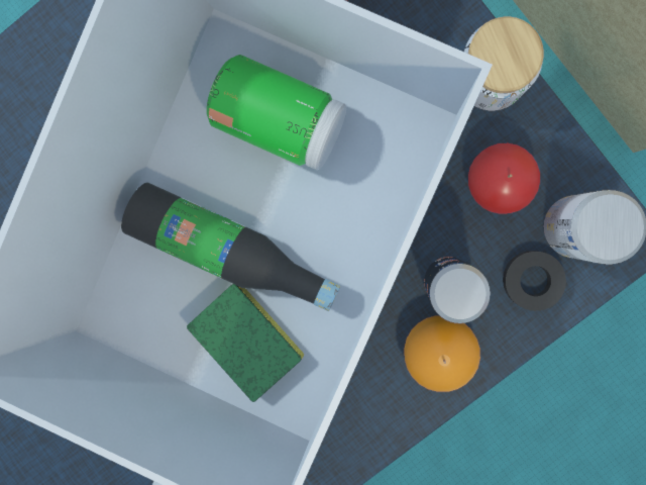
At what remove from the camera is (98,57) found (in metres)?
0.561

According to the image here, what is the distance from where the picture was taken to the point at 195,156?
0.749 metres

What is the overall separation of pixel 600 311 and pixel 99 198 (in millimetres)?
1310

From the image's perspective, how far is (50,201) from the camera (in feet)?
1.936

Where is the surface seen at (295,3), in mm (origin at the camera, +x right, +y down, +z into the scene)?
(-23, -198, 562)

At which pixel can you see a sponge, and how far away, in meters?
(245, 342), 0.721 meters

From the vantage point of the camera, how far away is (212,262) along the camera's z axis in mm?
693

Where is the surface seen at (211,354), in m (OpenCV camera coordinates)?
(-0.119, 0.119, 0.725)

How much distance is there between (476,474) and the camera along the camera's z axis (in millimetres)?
1655

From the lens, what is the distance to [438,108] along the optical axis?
71.9 centimetres

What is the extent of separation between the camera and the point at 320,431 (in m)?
0.522

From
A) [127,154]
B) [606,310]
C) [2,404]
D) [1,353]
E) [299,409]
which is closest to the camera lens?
[2,404]

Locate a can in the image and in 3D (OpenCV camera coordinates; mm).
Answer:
(456, 289), at (118, 42, 593)

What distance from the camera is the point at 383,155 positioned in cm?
72.7

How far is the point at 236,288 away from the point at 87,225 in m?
0.161

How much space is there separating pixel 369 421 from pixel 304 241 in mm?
210

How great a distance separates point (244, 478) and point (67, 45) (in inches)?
19.94

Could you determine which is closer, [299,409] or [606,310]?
[299,409]
